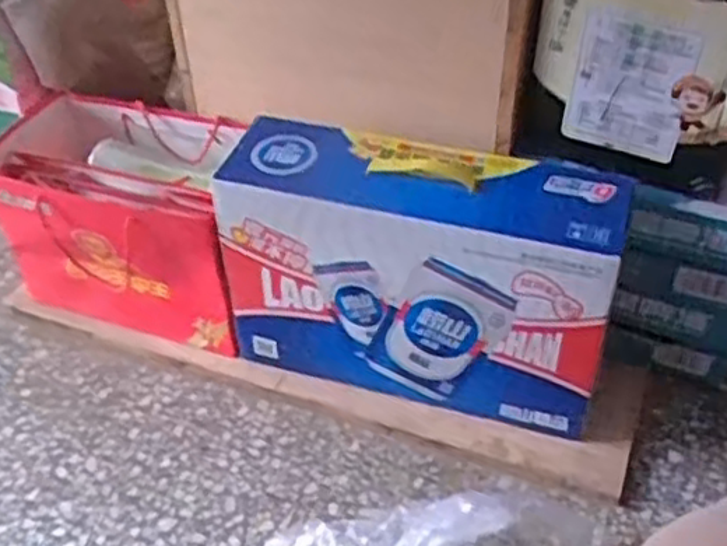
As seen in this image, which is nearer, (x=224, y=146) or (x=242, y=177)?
(x=242, y=177)

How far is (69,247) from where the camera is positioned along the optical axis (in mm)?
1048

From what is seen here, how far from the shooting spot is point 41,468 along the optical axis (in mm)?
984

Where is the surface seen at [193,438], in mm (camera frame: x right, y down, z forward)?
(-198, 193, 1005)

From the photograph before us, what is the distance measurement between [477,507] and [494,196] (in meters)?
0.298

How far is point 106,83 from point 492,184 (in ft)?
2.139

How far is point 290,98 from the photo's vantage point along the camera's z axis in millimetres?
1078

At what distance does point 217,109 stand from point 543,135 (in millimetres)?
436

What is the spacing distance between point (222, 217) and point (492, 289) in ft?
0.970

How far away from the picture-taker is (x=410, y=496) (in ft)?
3.047

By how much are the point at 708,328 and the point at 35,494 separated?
774mm

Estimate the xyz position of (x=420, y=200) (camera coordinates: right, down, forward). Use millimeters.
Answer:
(56, -71, 849)

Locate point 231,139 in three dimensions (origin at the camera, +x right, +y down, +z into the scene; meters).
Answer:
(-0.167, -0.169, 1.092)

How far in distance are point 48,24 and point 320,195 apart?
574 mm

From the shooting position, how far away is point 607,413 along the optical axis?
0.985 meters

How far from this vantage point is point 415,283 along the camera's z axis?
2.870 ft

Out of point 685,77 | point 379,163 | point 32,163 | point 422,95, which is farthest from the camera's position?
point 32,163

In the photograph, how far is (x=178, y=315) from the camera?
1079 millimetres

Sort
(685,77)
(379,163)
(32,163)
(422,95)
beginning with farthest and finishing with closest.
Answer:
1. (32,163)
2. (422,95)
3. (379,163)
4. (685,77)

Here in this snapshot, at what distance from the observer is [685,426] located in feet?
3.189

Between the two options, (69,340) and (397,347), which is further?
(69,340)

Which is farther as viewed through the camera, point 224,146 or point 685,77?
point 224,146

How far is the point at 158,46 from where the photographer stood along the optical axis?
118.9cm
